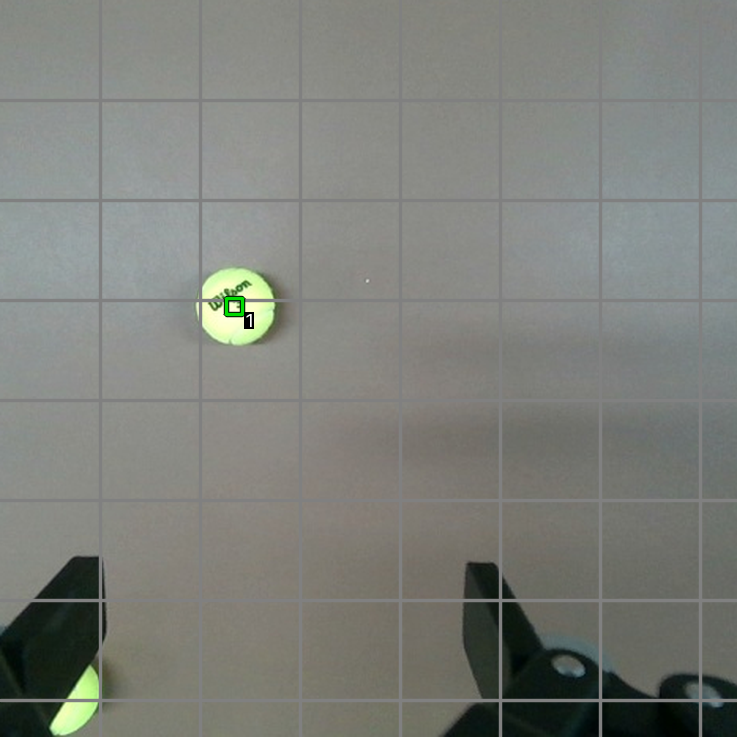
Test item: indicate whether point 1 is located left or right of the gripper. left
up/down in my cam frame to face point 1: up
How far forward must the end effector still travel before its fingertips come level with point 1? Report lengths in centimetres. 36.3 centimeters
